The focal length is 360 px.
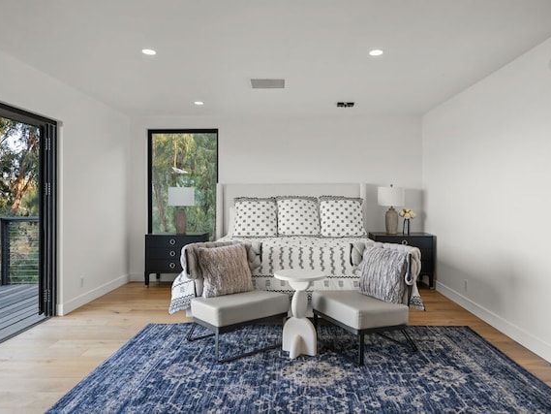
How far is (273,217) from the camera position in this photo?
4.77m

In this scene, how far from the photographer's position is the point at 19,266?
4.02 meters

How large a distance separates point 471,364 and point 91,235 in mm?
4108

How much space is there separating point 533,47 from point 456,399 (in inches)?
106

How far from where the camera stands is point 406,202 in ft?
17.2

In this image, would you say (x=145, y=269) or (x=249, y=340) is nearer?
(x=249, y=340)

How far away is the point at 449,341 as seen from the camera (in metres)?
2.96

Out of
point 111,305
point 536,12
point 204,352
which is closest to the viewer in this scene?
point 536,12

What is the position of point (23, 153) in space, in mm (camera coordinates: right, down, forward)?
(-2421, -513, 3601)

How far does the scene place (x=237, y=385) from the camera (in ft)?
7.62

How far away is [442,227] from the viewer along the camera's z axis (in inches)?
179

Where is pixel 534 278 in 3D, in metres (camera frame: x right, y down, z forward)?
(2.05, 0.57, 2.80)

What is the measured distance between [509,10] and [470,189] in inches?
78.6

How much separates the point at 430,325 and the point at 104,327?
3064mm

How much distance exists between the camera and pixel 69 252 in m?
3.97

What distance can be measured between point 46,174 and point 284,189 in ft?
9.31

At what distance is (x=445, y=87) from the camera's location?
12.6 ft

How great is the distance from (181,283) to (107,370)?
0.91 m

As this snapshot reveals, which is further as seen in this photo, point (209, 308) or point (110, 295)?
point (110, 295)

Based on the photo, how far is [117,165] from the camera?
5.05 m

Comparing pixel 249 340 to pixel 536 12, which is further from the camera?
pixel 249 340

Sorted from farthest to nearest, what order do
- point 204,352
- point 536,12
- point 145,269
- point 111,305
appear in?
1. point 145,269
2. point 111,305
3. point 204,352
4. point 536,12

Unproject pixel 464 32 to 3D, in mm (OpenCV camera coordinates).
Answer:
(1362, -1256, 2567)
